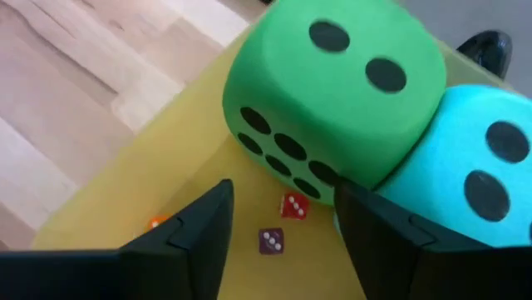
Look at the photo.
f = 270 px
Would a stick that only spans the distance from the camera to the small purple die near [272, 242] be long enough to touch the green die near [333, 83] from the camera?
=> Yes.
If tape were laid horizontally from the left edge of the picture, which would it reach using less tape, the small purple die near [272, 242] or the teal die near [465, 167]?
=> The small purple die.
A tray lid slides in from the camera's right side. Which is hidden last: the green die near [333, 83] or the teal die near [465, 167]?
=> The green die.
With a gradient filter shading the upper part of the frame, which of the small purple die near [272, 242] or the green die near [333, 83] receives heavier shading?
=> The green die.
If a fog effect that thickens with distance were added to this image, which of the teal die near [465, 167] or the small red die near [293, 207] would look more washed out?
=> The small red die.
